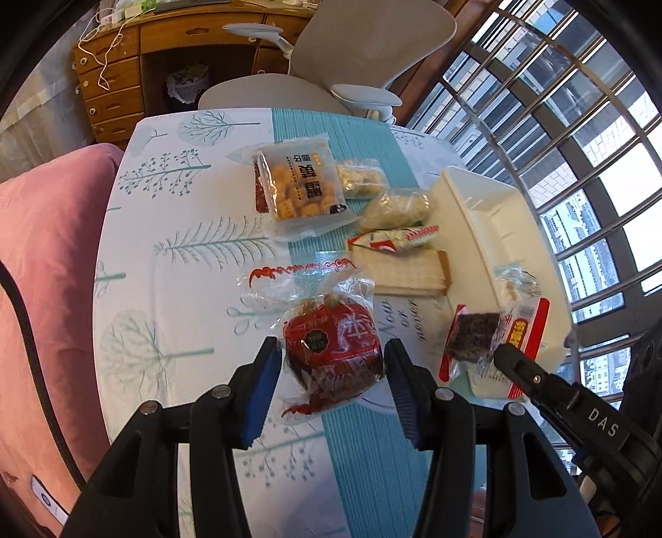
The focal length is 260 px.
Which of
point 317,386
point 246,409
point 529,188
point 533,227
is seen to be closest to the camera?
point 246,409

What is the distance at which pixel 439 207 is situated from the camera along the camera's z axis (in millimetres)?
305

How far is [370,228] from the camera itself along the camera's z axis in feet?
0.914

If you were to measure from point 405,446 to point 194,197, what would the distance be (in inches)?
14.79

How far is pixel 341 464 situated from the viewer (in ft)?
0.687

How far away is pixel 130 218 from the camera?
0.732ft

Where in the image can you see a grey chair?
(351, 54)

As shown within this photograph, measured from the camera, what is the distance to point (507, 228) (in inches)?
16.29

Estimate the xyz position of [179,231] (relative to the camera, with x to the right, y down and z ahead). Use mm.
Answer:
(-163, -54, 240)

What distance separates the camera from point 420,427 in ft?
0.213

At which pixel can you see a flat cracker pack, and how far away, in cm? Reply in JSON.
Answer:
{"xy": [405, 271], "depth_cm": 27.7}

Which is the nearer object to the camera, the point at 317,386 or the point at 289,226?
the point at 317,386

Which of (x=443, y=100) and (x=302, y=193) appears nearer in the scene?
(x=302, y=193)

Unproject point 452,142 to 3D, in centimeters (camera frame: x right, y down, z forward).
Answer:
(39.8, -44.4, 66.4)

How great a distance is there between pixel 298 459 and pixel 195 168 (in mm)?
353

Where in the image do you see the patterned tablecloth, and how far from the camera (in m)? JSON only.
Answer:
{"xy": [177, 265], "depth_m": 0.228}

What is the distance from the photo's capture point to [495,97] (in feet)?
1.516

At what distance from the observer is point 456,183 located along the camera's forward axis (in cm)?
33.0

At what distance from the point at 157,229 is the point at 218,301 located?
11.3 cm

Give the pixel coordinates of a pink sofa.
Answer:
(45, 265)

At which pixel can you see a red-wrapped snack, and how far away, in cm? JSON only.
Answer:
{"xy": [333, 352], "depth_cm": 10.1}

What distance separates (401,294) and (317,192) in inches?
6.04
